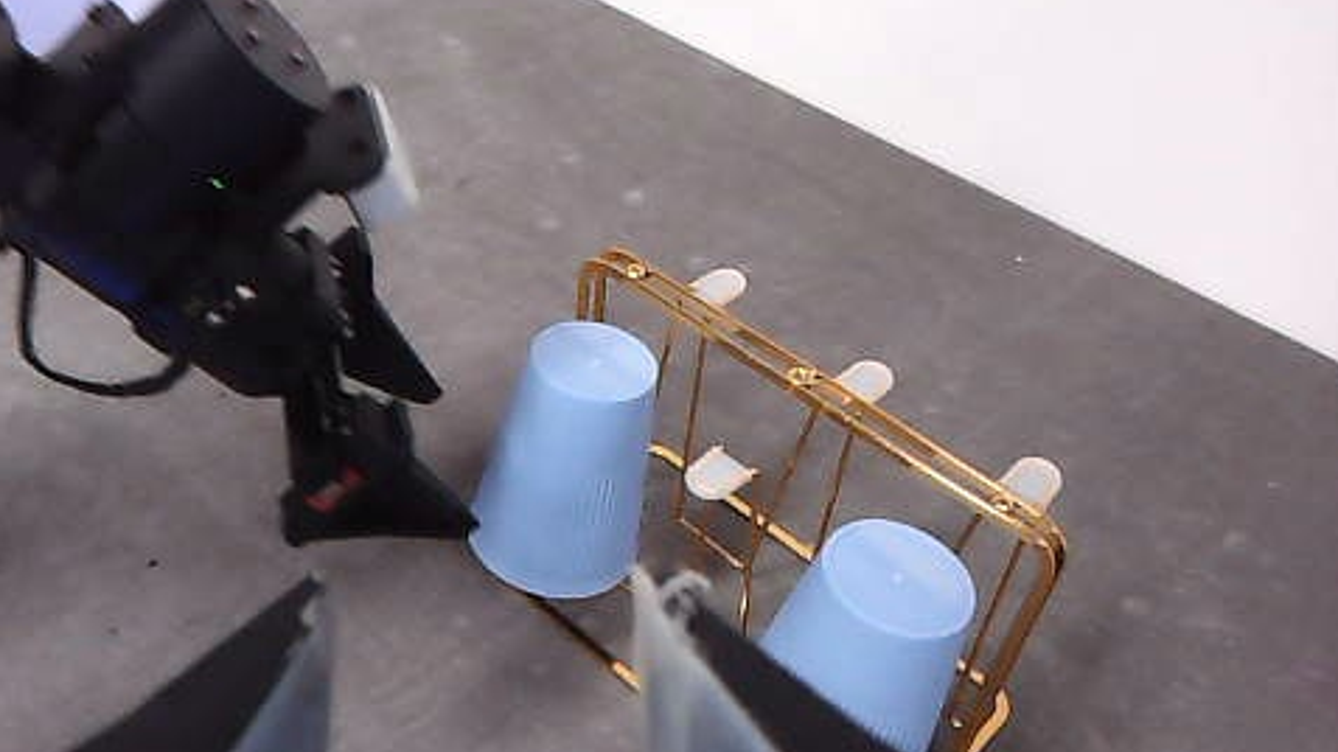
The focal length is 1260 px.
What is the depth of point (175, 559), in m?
0.625
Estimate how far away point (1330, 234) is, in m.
0.759
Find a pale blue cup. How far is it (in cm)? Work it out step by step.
Position in the image: (559, 495)
Edges: (546, 596), (580, 321)
Apparent size = sqrt((580 - 546)^2 + (596 - 321)^2) = 277 px
True size ≈ 12.6 cm
Distance = focal length * true size / apparent size = 1260 * 12.6 / 277 = 57.3 cm
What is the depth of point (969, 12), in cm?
85.8
